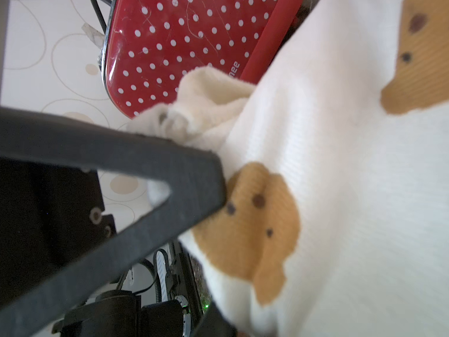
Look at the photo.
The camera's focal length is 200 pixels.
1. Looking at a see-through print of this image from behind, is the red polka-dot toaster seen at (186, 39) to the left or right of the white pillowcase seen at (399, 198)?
right
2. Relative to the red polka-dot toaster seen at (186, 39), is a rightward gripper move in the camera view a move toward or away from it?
away from
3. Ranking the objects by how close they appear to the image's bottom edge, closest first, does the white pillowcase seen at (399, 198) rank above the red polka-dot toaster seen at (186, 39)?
yes
